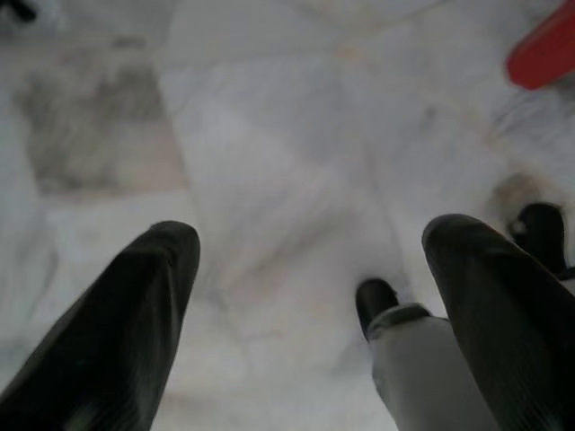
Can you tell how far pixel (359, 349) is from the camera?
approximately 62.7 cm

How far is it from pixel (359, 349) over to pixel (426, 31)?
approximately 55.8 cm

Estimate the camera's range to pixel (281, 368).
approximately 64.3 cm

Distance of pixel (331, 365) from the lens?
approximately 63.3 cm

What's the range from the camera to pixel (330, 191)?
approximately 63.7 cm

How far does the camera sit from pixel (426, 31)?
approximately 62.4 cm

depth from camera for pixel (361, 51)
approximately 63.6 cm

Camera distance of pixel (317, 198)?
approximately 63.9 cm

